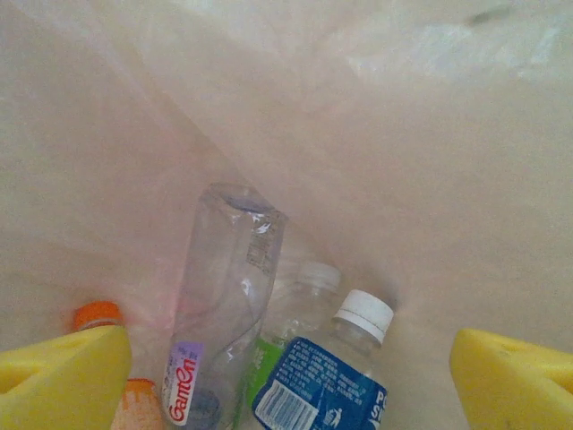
Q1. Find the distance between the point at (535, 383) and the camera.
[A] 11 cm [B] 19 cm [C] 4 cm [D] 6 cm
A1. [D]

Q2. closest to cam between the point at (119, 356) and the point at (37, 390)?
[A] the point at (37, 390) [B] the point at (119, 356)
A2. [A]

Q3. What is the depth value of the point at (84, 365)?
[A] 2 cm [B] 7 cm [C] 15 cm [D] 4 cm
A3. [B]

Q4. Quick check: how far is the point at (84, 365) from the point at (410, 314)?
[A] 25 cm [B] 15 cm
A4. [A]

Q5. depth from camera for the point at (475, 411)
[A] 8 cm [B] 16 cm
A5. [A]

Q6. So how far away from us is the point at (410, 314) in this picture?
[A] 27 cm [B] 18 cm
A6. [A]

